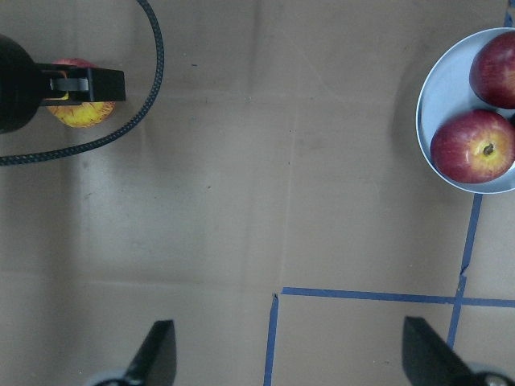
Is the streaky apple at (x=472, y=146) on the gripper's right or left side?
right
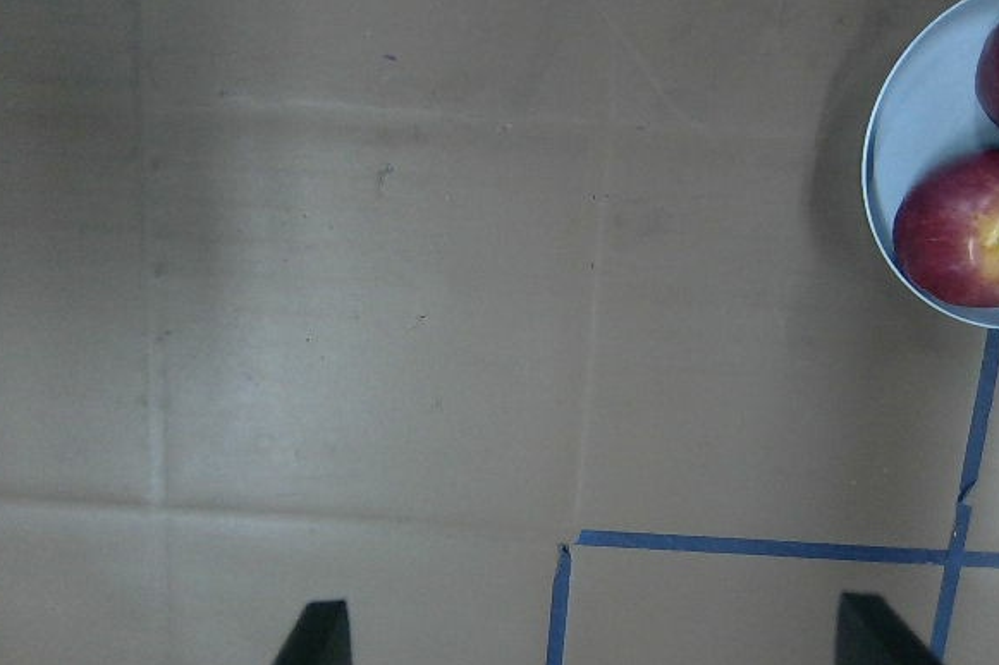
Is the streaky apple at (x=986, y=225) on the gripper's right or left side?
right
